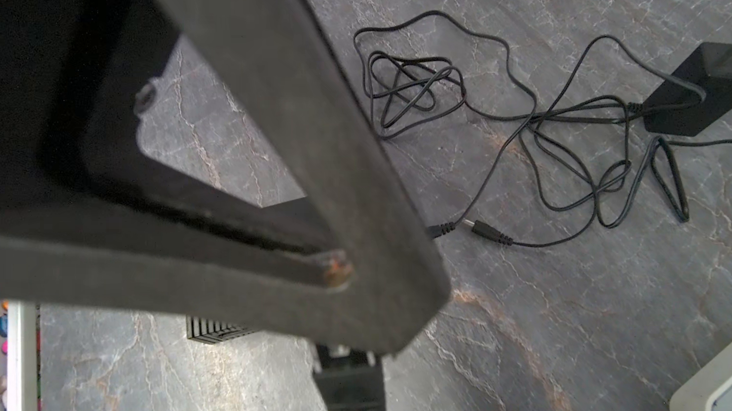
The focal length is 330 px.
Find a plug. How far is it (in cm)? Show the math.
Pixel: (727, 68)
Endpoints: (690, 54), (731, 108)
Size in the image = sqrt((731 - 690)^2 + (108 - 54)^2) = 68 px
Physical size ≈ 4.2 cm
Depth = focal length * physical size / size in the image = 330 * 4.2 / 68 = 20.4 cm
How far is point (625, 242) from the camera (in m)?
0.21
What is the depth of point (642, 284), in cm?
20.6
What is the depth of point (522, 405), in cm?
18.8
